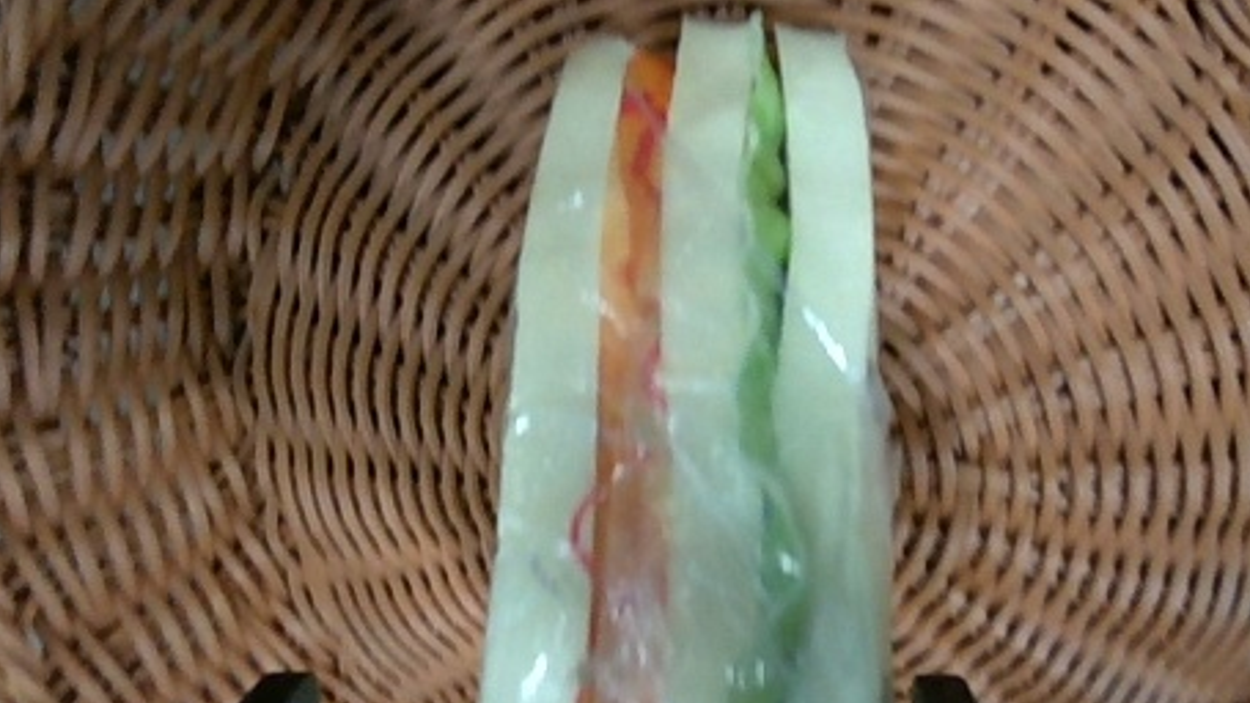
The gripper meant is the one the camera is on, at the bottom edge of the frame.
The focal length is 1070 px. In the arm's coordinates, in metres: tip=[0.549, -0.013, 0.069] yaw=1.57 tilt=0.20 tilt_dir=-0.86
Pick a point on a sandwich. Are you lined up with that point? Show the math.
Sandwich: pixel (682, 561)
Where the gripper would land: (623, 695)
Offset right in the picture ≈ 0.013 m
Offset up in the picture ≈ 0.036 m
Picture right, in the arm's axes = (cos(yaw), sin(yaw)) = (cos(1.57), sin(1.57)) = (0.001, 1.000)
Picture up, in the arm's axes = (-sin(yaw), cos(yaw)) = (-1.000, 0.001)
Move = offset right × picture right + offset up × picture up = 0.013 × (0.001, 1.000) + 0.036 × (-1.000, 0.001) = (-0.036, 0.013) m
Goal = tip + move = (0.549, -0.013) + (-0.036, 0.013) = (0.513, 0.000) m
Length of the move = √((-0.036)² + 0.013²) = 0.038 m
Lined up (within 0.02 m)? 0.038 ≥ 0.02, so no
